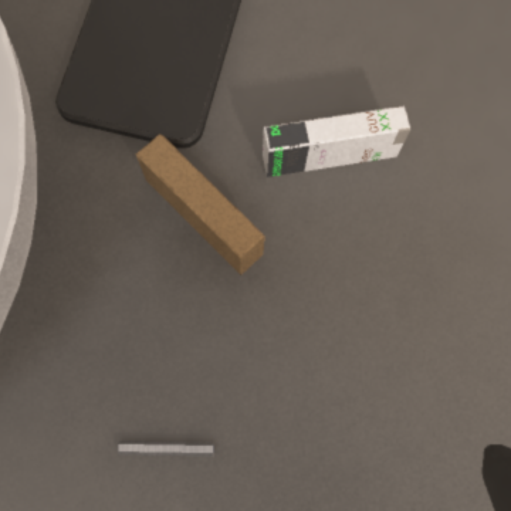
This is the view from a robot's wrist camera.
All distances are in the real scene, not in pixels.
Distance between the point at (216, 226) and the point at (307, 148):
55 millimetres
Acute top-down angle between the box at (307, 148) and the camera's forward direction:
78 degrees
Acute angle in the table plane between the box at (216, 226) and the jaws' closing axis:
47 degrees
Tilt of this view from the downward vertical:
16 degrees
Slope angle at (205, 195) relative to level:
0 degrees
